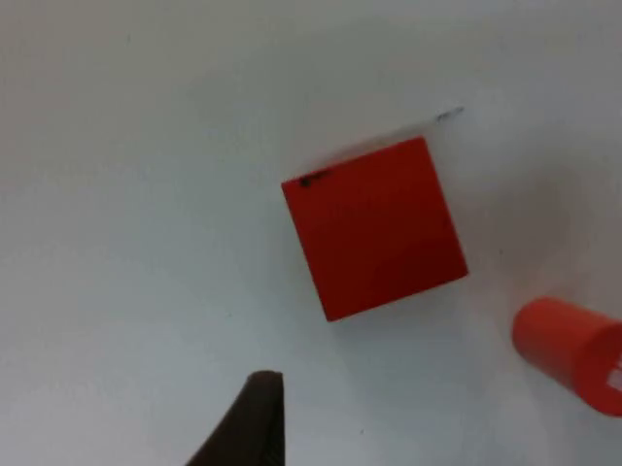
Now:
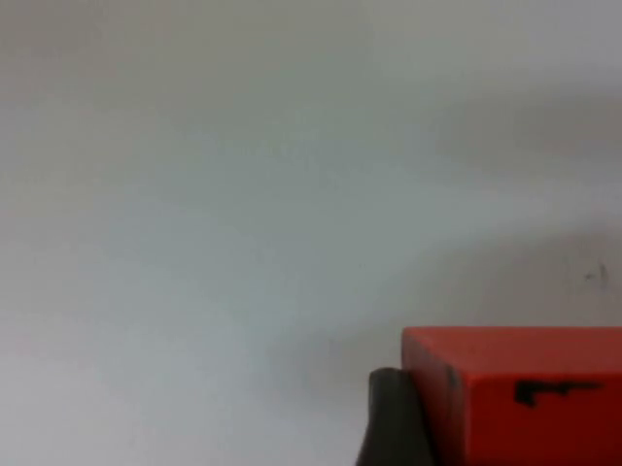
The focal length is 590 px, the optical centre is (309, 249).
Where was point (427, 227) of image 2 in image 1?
hidden
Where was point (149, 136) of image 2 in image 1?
[44, 191]
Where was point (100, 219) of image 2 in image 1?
[26, 268]
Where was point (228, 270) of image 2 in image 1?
[140, 280]
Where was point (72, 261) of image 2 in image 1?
[14, 307]
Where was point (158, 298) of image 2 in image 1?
[91, 317]
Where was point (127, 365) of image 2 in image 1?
[83, 376]
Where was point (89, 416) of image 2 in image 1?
[66, 423]
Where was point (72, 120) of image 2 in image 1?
out of view
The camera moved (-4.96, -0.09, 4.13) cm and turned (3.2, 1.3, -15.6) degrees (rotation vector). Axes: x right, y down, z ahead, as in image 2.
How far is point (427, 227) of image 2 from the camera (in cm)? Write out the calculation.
In image 1: hidden, so can't triangulate
Depth by eye ≈ 20.0 cm
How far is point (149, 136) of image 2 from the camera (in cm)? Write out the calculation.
In image 1: (44, 191)
Lens distortion: small
Without the rotation = (44, 191) rotated by (-3.2, -1.3, 15.6) degrees = (51, 152)
Disparity in x = 51 - 149 = -98 px
Pixels from centre = 51 - 309 = -258 px
Depth = (focal length × move right - pixels from centre × move ahead) / disparity = (590 × (-4.96) - (-258) × 4.13) / (-98) = (-2926.4 - (-1065.54)) / (-98) = -1860.86 / (-98) = 19.0 cm
